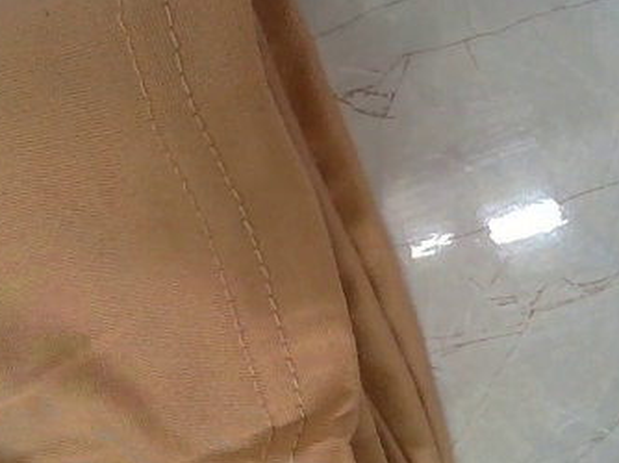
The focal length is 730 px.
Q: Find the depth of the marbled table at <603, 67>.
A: 0.114 m
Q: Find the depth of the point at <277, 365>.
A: 0.118 m
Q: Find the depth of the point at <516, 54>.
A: 0.113 m
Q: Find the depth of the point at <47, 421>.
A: 0.126 m
